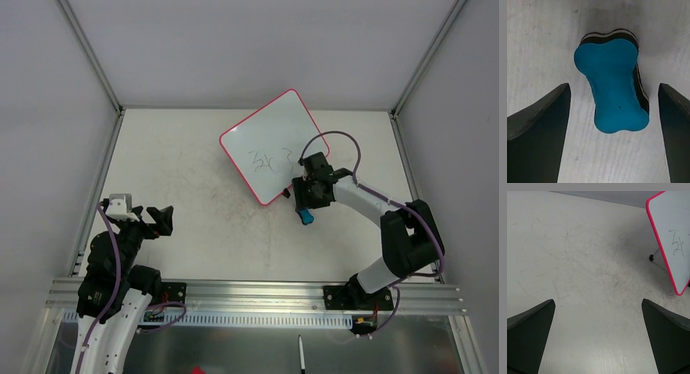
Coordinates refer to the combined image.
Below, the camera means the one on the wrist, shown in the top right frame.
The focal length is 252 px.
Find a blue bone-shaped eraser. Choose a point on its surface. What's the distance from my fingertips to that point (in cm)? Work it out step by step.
Where the fingertips would meet: at (613, 91), depth ≈ 14.9 cm
Blue bone-shaped eraser: at (609, 71), depth ≈ 15.7 cm
Forward = object depth - fingertip depth = 15.7 - 14.9 = 0.8 cm
Right of the fingertips ≈ -0.2 cm
Down from the fingertips ≈ -1.2 cm
Distance = √(forward² + right² + down²) = √(0.8² + (-0.2)² + (-1.2)²) = 1.5 cm
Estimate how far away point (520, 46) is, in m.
0.177
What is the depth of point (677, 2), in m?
0.153
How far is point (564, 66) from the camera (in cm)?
18.1
